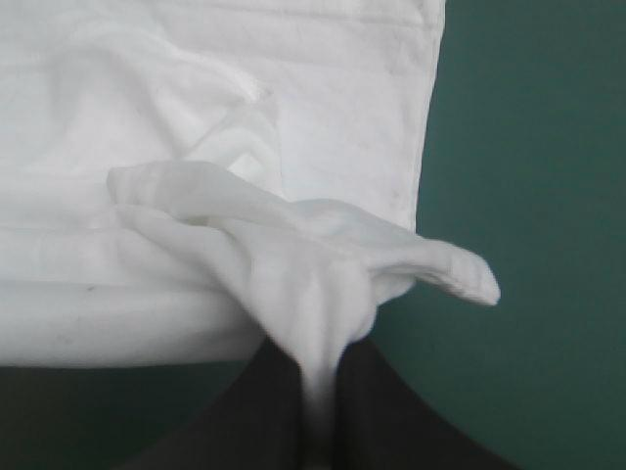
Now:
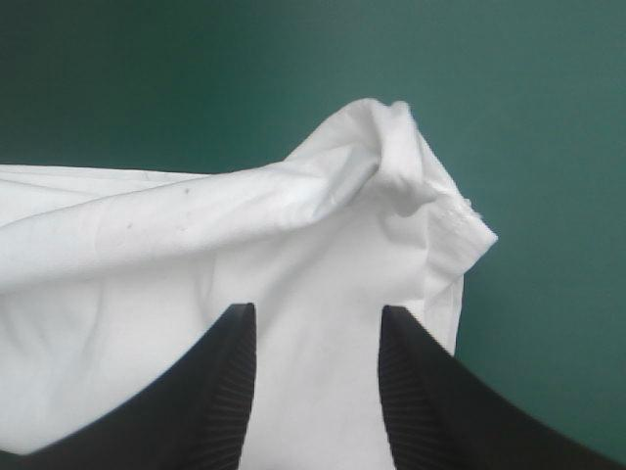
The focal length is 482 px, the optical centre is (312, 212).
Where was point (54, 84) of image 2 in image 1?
out of view
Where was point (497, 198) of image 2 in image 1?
[460, 0]
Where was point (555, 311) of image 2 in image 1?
[499, 83]
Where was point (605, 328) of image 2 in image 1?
[535, 95]
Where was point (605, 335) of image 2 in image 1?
[534, 100]
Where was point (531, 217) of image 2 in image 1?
[485, 15]
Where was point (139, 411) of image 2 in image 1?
on the gripper
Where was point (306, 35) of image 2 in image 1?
out of view
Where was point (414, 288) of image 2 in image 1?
[395, 64]
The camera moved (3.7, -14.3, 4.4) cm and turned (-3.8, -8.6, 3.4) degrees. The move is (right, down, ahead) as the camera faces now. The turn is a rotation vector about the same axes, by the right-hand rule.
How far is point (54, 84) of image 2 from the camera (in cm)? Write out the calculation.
Same point in image 1: out of view, so can't triangulate
Depth by eye: about 26.2 cm
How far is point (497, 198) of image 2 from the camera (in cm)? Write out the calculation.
Same point in image 1: (460, 0)
Lens distortion: small
Corrected for the turn = (460, 0) rotated by (3.8, 8.6, -3.4) degrees = (535, -65)
Disparity in y = -65 - 198 = -263 px
Pixels from centre = -65 - 212 = -277 px
Depth = (focal length * move down - pixels from centre * move ahead) / disparity = (482 * (-14.3) - (-277) * 4.4) / (-263) = (-6892.6 - (-1218.8)) / (-263) = -5673.8 / (-263) = 21.6 cm
